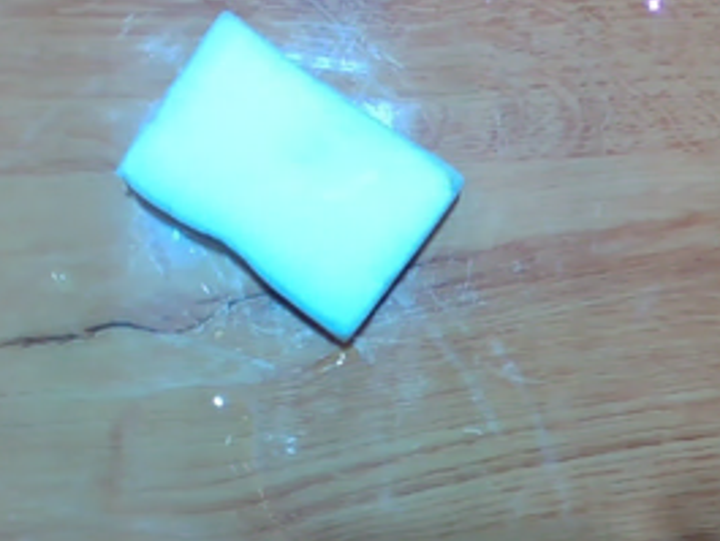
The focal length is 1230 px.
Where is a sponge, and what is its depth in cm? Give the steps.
Pixel: (264, 161)
Edge pixels: (171, 91), (406, 262)
Size in pixels = √((406 − 171)² + (262 − 91)²) = 291 px
True size ≈ 9.4 cm
Distance from the camera = focal length × true size / size in pixels = 1230 × 9.4 / 291 = 39.7 cm
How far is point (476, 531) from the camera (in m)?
0.428
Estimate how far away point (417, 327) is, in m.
0.427
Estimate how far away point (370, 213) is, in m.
0.398
